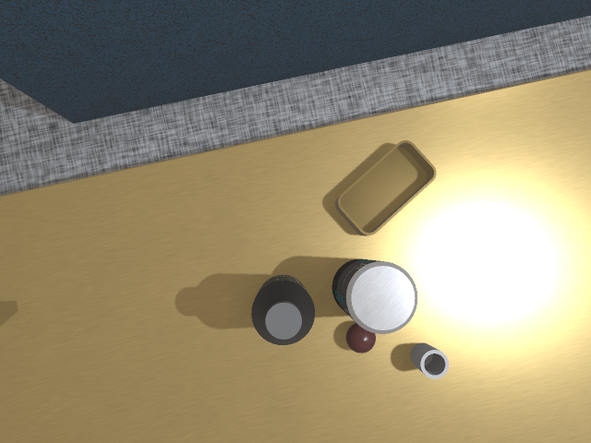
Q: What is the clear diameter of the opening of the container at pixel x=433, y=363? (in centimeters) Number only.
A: 2.3
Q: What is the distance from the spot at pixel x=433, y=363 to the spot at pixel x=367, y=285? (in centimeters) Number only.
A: 17.5
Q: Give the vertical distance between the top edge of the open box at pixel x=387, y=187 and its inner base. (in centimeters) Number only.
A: 2.4
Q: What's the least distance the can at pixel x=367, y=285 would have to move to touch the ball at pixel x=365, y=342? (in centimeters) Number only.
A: 0.6
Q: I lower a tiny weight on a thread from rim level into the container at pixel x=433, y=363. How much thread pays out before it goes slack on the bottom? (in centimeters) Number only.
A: 3.9
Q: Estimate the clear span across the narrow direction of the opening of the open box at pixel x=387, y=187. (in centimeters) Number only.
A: 5.3
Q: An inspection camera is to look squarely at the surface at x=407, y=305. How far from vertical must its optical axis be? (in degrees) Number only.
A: 1
